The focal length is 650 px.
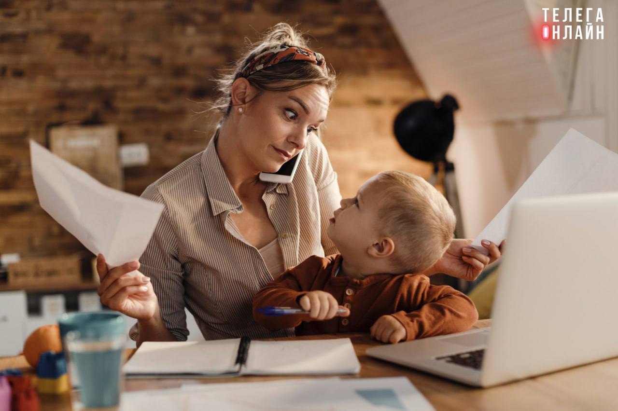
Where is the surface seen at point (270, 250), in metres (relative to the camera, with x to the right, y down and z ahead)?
(-0.09, 0.11, 1.53)

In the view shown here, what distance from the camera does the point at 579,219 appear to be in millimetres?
837

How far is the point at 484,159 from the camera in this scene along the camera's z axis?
388 centimetres

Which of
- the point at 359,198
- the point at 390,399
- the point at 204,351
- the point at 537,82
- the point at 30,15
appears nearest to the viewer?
the point at 390,399

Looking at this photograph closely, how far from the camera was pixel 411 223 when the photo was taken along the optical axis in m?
1.26

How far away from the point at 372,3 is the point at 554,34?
1.48 m

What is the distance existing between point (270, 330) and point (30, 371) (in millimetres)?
501

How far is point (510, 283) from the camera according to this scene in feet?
2.67

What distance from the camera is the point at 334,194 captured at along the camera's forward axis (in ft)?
5.63

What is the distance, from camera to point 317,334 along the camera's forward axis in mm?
1294

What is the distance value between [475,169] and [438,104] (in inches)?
27.4

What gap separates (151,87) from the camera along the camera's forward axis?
3.92 metres

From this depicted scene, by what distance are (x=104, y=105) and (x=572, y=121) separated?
8.55 ft

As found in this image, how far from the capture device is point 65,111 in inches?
151

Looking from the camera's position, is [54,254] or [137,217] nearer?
[137,217]

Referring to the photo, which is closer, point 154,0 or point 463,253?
point 463,253

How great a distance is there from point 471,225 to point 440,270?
2.70m

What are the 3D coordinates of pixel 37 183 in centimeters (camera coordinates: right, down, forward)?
(-41, -3, 98)

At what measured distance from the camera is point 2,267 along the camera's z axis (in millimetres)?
3621

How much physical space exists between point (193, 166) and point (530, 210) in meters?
0.94

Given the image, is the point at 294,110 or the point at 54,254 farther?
the point at 54,254

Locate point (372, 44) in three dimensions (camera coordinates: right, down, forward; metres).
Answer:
(0.41, -1.04, 4.18)

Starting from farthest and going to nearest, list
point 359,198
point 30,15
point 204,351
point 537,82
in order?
point 30,15 > point 537,82 > point 359,198 > point 204,351
